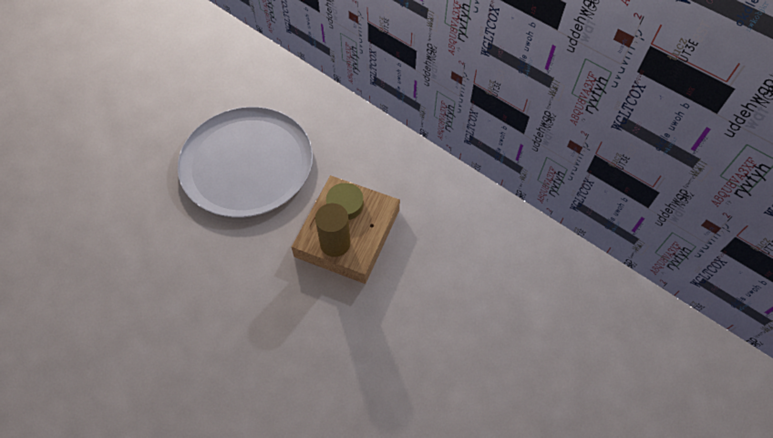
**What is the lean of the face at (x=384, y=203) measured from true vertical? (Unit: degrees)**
90

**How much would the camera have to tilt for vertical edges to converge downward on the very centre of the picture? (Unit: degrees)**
30

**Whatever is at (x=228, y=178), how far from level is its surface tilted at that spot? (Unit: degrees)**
0

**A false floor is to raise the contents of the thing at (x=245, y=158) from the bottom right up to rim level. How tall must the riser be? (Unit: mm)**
12

